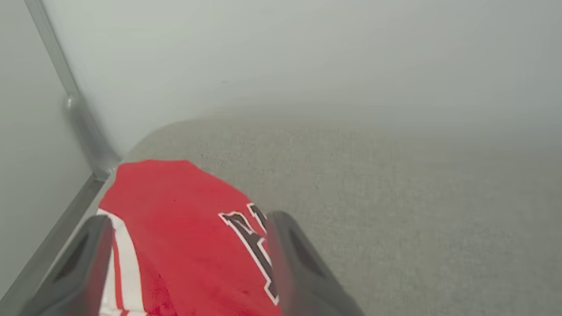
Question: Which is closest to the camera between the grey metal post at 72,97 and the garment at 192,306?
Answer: the garment

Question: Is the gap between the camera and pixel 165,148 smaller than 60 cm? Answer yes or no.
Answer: yes

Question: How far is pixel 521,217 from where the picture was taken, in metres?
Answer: approximately 0.350 m

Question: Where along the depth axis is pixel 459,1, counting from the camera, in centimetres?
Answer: approximately 46.5 cm

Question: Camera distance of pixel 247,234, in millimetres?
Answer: approximately 253 mm

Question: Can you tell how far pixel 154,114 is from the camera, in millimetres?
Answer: approximately 663 mm

